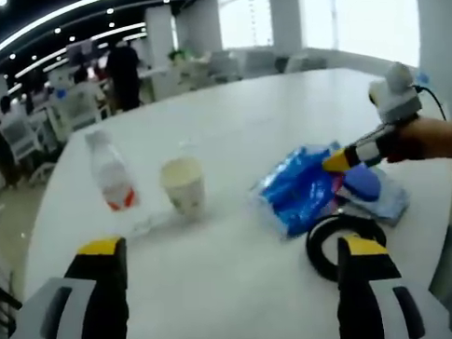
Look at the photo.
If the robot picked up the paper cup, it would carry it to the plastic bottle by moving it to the left in the frame.
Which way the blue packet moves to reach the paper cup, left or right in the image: left.
